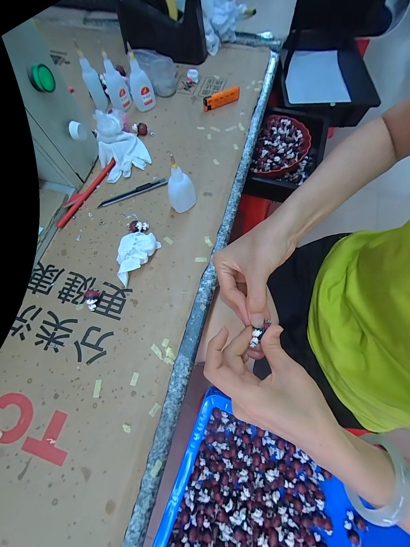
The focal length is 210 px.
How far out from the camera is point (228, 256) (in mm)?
233

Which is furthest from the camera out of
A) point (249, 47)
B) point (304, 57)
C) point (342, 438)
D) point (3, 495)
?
point (304, 57)

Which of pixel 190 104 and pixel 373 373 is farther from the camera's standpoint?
pixel 190 104

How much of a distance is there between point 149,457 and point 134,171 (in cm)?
45.3

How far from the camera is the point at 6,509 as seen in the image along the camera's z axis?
0.778 feet

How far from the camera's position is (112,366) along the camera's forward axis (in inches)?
11.30

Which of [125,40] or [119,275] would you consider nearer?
[119,275]

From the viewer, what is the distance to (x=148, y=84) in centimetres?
44.5

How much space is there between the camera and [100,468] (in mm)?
250

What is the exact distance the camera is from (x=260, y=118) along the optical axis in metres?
0.454

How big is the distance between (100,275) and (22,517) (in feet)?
0.952

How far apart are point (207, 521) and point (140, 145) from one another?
0.752 meters

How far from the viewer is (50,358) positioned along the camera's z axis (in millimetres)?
294

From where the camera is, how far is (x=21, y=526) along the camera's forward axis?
23.3 cm

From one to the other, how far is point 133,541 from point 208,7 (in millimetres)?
996

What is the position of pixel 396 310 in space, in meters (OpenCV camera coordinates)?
(0.207, 0.040, 0.226)

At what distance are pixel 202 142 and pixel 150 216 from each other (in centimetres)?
19.6

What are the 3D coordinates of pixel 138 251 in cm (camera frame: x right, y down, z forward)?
(-9.9, -3.2, 31.2)

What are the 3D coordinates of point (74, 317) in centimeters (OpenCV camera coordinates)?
(-19.6, 6.5, 31.4)

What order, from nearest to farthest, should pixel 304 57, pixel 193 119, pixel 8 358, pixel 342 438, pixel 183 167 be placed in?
pixel 342 438, pixel 8 358, pixel 183 167, pixel 193 119, pixel 304 57

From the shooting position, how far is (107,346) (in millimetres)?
297

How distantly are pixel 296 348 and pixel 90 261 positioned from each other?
399mm

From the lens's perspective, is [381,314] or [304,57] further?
[304,57]
